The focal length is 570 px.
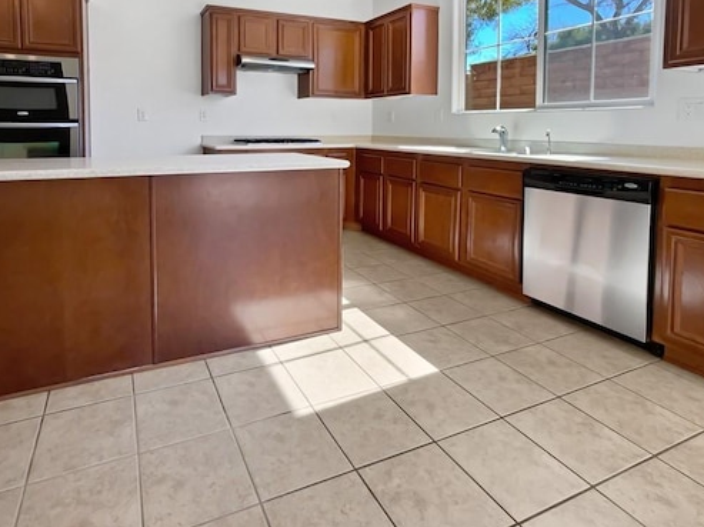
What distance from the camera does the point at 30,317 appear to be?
7.46 ft

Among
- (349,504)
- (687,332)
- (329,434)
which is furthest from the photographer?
(687,332)

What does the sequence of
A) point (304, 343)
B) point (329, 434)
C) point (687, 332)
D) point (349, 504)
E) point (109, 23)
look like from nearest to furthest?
1. point (349, 504)
2. point (329, 434)
3. point (687, 332)
4. point (304, 343)
5. point (109, 23)

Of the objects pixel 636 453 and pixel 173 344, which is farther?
pixel 173 344

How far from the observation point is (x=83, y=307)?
236cm

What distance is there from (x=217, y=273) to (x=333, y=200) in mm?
662

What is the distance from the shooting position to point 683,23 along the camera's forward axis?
2479 millimetres

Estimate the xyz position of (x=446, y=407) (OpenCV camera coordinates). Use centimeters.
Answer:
(36, 55, 214)

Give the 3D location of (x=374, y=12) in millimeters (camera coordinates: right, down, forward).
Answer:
(255, -2738, 6158)

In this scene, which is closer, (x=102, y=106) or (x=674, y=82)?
(x=674, y=82)

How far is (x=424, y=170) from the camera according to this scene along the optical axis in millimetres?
4372

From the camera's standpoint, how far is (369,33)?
5801 millimetres

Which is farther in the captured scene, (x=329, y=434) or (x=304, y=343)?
(x=304, y=343)

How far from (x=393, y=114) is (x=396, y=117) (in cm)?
7

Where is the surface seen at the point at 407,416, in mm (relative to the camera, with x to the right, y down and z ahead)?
(207, 561, 2082)

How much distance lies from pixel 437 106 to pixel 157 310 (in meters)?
3.51

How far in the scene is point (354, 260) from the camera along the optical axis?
454 centimetres

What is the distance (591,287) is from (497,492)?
154 cm

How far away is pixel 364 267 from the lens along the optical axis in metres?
4.32

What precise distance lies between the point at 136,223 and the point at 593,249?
2.15m

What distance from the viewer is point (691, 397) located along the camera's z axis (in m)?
2.18

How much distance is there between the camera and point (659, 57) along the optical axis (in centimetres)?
301

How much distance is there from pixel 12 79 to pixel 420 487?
4203 mm
